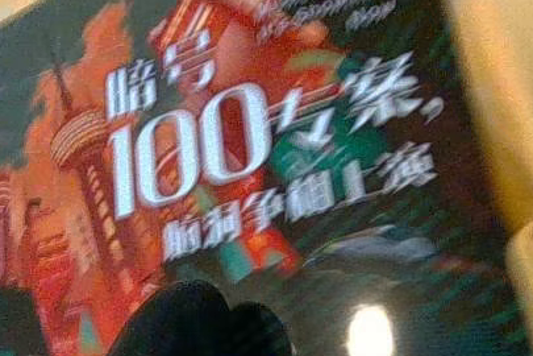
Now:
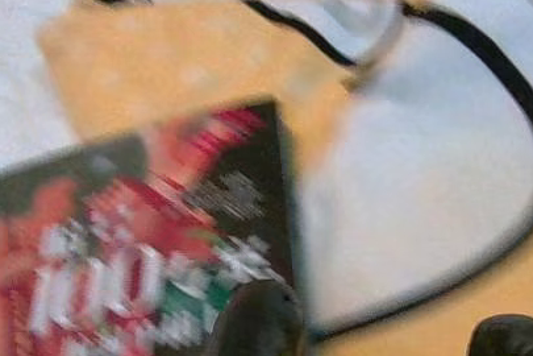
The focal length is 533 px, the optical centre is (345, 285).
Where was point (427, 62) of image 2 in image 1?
out of view
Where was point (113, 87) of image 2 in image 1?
out of view
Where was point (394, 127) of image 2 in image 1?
out of view
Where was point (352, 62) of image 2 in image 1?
out of view
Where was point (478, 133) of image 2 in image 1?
out of view
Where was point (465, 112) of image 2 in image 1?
out of view
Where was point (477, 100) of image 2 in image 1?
out of view
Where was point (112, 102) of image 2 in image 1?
out of view
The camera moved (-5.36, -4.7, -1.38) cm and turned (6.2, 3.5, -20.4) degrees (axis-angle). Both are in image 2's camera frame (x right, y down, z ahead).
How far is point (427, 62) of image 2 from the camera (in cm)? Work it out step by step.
Match in image 1: out of view, so can't triangulate
Depth ≈ 17.1 cm
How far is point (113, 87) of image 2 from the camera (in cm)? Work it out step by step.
Match in image 1: out of view, so can't triangulate
Depth ≈ 22.7 cm
